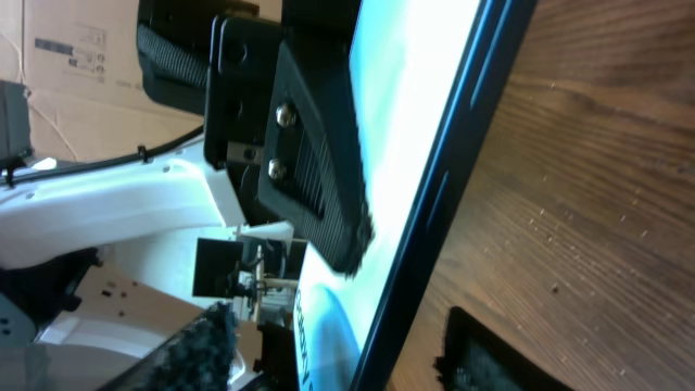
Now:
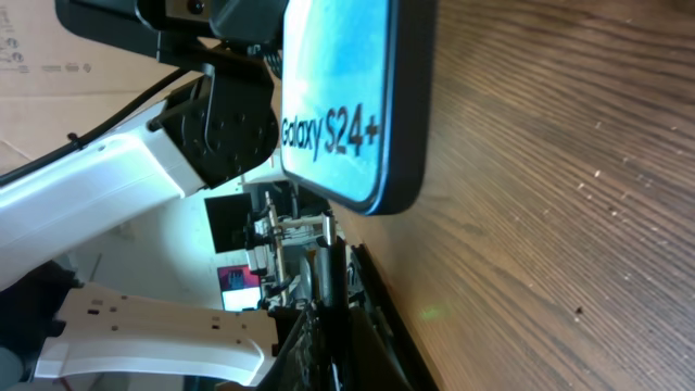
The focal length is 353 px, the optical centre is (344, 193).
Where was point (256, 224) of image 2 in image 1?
[242, 274]
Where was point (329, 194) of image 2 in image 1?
moved
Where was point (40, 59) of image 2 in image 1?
[117, 75]
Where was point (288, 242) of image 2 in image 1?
[267, 301]
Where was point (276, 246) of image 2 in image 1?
[255, 300]
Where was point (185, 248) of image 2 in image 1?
[162, 285]
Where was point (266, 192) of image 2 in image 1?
[259, 246]
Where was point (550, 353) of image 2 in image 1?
hidden
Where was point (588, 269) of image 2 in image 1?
[532, 284]
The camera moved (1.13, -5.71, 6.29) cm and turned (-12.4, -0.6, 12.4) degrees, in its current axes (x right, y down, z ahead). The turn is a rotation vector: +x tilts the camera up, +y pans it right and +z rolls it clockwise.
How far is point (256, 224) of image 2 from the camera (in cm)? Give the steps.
Same point in image 1: (242, 274)
Lens distortion: small
Without the rotation = (242, 274) rotated by (12.4, 0.6, -12.4) degrees = (260, 215)
Disparity in y = 215 - 224 = -9 px, too small to triangulate
Depth by eye ≈ 265.7 cm
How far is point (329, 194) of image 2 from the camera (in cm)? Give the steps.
Same point in image 1: it moved, so can't triangulate
Depth by eye ≈ 7.3 cm
